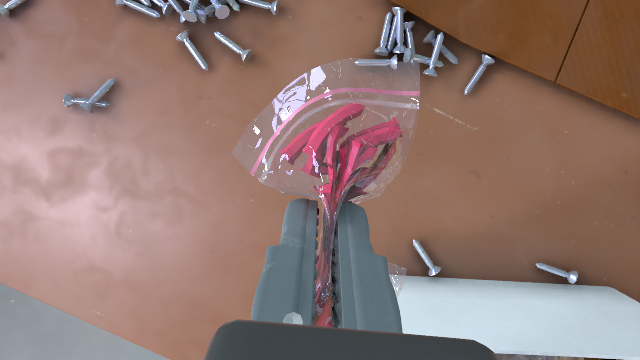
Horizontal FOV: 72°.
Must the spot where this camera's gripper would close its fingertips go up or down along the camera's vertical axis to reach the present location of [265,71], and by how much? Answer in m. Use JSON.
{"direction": "up", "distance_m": 0.098}

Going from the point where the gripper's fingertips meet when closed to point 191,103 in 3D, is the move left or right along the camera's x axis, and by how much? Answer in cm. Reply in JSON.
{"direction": "left", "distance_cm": 10.1}

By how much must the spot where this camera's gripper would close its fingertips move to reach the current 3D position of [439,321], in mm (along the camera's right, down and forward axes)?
(73, 73, 110)

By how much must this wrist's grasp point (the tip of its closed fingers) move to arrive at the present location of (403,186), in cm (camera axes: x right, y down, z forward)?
(6.4, -1.0, 18.2)

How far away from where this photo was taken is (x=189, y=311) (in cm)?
36.4

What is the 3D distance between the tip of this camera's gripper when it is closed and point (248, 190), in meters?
0.19

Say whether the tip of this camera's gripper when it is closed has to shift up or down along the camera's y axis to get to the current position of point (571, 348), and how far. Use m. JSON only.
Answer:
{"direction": "down", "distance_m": 0.080}

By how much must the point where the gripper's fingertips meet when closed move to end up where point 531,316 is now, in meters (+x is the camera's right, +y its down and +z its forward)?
(0.138, 0.074, 0.125)

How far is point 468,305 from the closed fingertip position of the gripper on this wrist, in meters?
0.18

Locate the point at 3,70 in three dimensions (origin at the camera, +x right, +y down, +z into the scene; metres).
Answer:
(-0.242, -0.084, 0.339)

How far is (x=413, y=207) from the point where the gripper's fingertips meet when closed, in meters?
0.20

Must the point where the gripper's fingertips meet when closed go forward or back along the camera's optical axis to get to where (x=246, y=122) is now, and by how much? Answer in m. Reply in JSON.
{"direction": "forward", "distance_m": 0.176}

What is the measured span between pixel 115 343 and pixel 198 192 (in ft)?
3.33

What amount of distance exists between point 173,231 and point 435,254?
8.31 inches

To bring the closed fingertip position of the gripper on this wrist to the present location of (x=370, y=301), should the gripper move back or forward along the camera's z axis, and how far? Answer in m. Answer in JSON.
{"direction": "back", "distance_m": 0.061}

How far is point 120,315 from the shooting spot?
365mm

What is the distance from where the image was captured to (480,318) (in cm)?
28.5

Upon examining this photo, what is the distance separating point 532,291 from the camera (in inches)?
13.36

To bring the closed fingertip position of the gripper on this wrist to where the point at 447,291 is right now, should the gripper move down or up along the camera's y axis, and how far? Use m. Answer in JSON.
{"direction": "down", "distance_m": 0.067}

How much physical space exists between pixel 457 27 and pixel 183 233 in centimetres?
26.3
